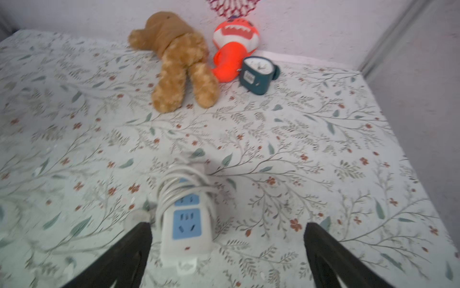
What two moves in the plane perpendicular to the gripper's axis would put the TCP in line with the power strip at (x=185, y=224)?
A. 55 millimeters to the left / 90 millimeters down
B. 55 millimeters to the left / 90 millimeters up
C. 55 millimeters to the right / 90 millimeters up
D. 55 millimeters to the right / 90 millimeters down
A
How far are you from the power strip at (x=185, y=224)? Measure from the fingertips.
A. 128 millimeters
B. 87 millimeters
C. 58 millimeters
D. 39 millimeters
A
